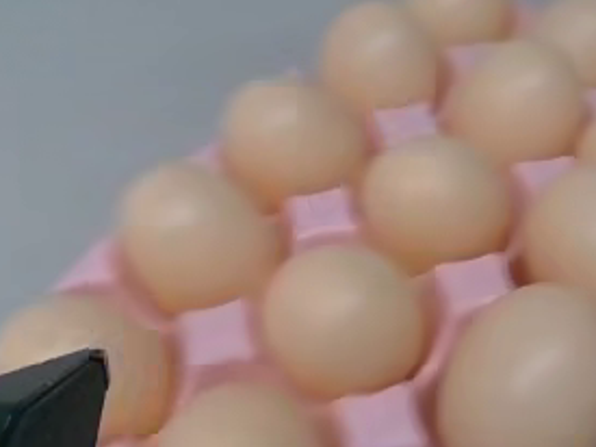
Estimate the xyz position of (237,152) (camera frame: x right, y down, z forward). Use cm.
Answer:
(-1.6, -1.8, 23.4)

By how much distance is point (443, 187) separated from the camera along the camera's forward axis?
210 millimetres

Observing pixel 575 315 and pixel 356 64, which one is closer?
pixel 575 315

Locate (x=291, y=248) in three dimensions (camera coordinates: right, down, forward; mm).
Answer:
(-2, 7, 220)

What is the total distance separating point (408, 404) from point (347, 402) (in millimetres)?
13

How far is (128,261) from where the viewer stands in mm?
213

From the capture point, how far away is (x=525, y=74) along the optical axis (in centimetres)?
24.4

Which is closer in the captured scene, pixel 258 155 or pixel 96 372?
pixel 96 372

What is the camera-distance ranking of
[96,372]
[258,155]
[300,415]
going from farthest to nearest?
[258,155], [300,415], [96,372]

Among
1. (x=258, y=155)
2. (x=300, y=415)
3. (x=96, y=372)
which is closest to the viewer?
(x=96, y=372)

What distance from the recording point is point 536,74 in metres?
0.244

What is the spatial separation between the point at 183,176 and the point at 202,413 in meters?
0.069

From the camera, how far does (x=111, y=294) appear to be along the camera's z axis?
207 mm

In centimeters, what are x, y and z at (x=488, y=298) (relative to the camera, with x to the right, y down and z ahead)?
(4.5, 1.8, 20.0)

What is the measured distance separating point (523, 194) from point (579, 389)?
0.070 metres

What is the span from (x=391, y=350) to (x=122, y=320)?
62mm

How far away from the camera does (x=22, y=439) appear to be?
0.074 m

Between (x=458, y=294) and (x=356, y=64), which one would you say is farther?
(x=356, y=64)

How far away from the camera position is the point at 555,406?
16.9 cm

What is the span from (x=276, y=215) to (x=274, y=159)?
15 millimetres

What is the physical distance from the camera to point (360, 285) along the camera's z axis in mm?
189

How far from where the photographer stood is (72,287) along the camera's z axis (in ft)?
0.695

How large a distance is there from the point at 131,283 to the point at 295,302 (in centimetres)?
4.8
